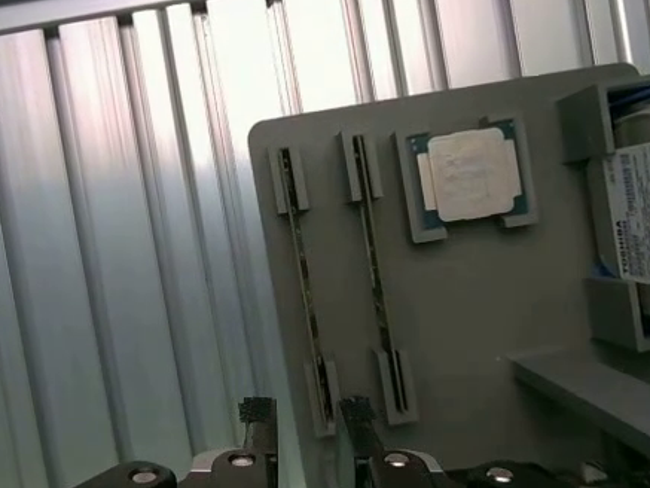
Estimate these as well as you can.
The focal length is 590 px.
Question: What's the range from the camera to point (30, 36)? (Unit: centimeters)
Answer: 29.7

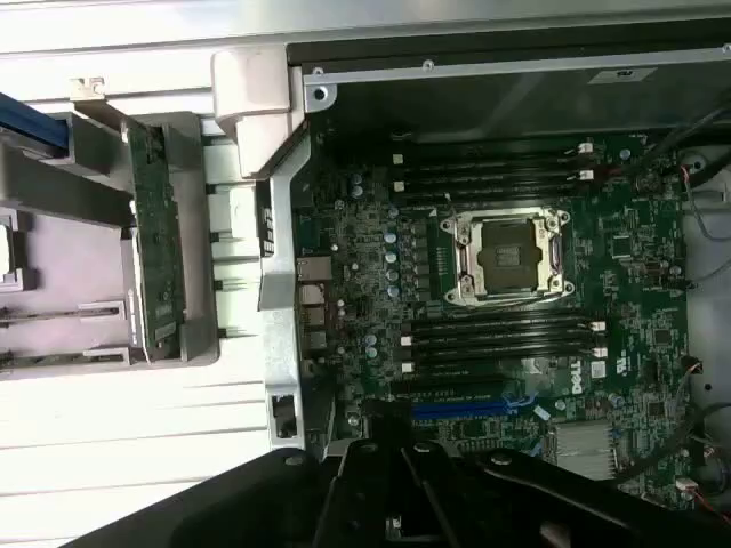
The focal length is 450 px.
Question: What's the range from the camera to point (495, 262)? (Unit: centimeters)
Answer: 35.1

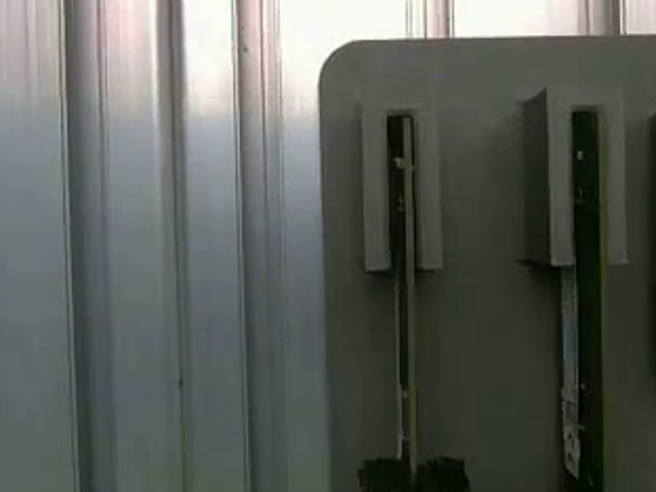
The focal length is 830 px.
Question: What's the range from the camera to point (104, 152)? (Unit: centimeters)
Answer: 19.3

